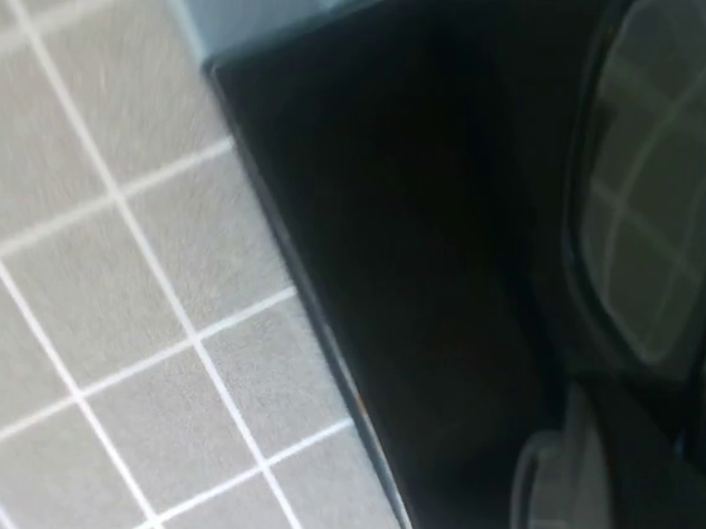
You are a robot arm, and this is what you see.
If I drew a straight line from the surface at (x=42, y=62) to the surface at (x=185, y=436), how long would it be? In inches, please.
roughly 4.5 inches
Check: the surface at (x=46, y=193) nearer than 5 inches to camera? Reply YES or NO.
NO
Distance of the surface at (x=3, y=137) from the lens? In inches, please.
roughly 8.1 inches
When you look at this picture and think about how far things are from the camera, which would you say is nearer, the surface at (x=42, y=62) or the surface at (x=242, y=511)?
the surface at (x=42, y=62)
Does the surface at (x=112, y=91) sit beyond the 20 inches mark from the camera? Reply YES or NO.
NO
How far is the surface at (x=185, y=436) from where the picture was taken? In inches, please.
roughly 9.2 inches
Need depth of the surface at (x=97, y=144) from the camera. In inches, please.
roughly 8.3 inches
